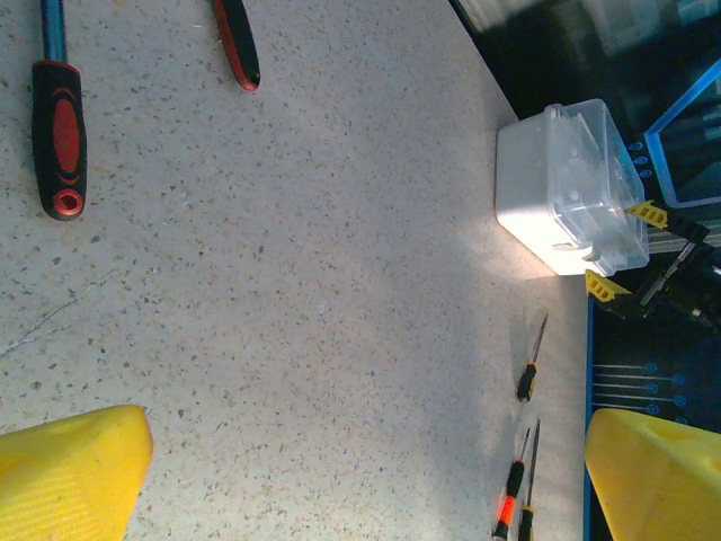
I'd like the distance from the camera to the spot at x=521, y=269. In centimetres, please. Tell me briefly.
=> In this image, the depth of the spot at x=521, y=269 is roughly 59.5 cm.
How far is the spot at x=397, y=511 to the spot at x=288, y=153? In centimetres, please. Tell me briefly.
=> distance from the spot at x=397, y=511 to the spot at x=288, y=153 is roughly 28.7 cm
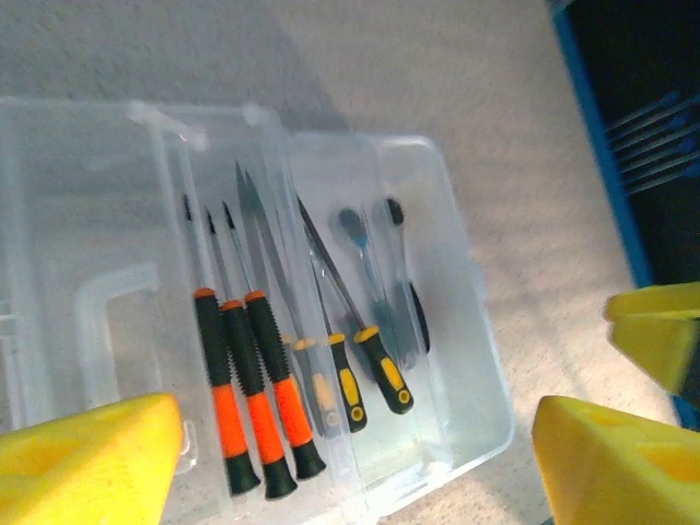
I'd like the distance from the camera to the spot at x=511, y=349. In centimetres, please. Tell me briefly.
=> In this image, the depth of the spot at x=511, y=349 is roughly 46.1 cm.
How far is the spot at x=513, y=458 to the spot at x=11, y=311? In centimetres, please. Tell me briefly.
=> distance from the spot at x=513, y=458 to the spot at x=11, y=311 is roughly 44.2 cm
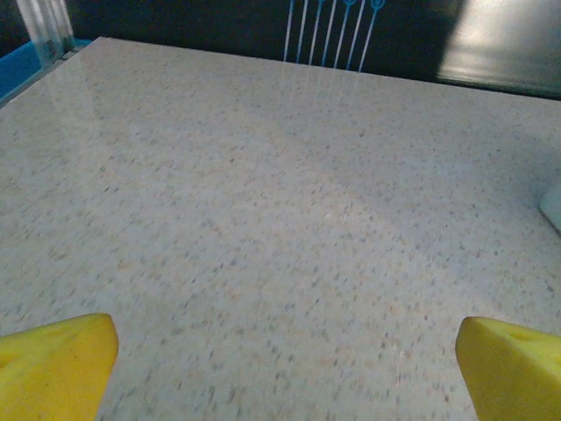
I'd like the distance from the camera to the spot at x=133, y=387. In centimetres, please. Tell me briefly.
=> In this image, the depth of the spot at x=133, y=387 is roughly 15.9 cm.
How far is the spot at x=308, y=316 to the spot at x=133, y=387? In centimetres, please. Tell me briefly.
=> distance from the spot at x=308, y=316 to the spot at x=133, y=387 is roughly 9.6 cm
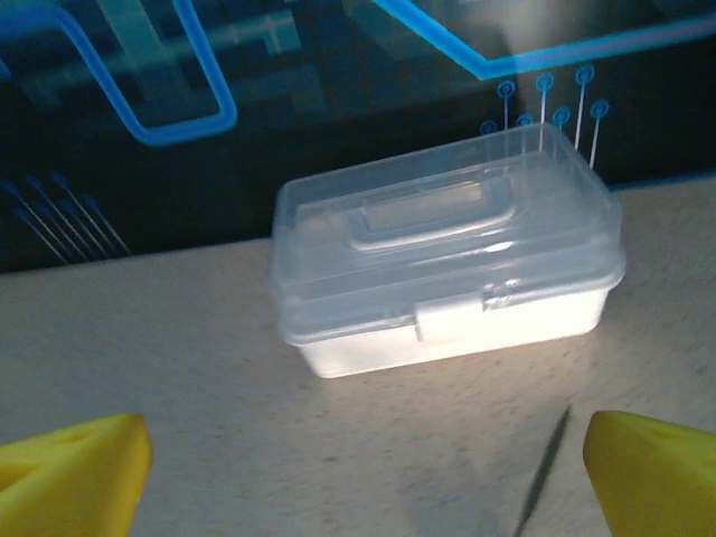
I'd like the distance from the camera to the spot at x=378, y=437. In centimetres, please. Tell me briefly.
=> In this image, the depth of the spot at x=378, y=437 is roughly 34.5 cm.
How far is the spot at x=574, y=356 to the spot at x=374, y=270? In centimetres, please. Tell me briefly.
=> distance from the spot at x=574, y=356 to the spot at x=374, y=270 is roughly 18.2 cm
